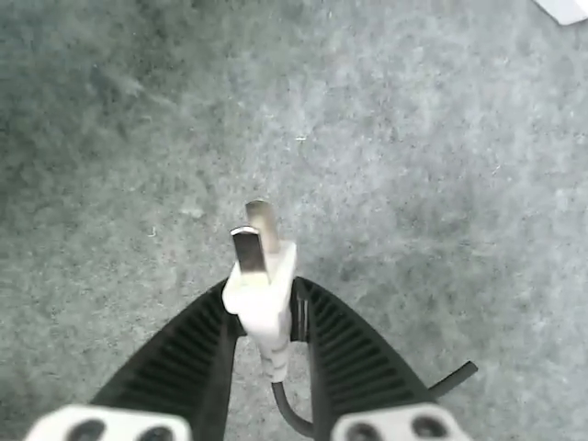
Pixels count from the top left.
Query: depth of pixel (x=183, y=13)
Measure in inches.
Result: 6.5 in
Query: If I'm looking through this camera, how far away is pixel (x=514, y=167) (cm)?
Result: 19.9 cm
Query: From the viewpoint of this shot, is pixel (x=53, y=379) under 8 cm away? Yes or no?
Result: no
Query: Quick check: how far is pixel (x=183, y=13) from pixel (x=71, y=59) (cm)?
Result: 4.7 cm
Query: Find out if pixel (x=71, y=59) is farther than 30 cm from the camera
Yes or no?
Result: no
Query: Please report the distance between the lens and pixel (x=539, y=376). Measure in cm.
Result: 21.6 cm
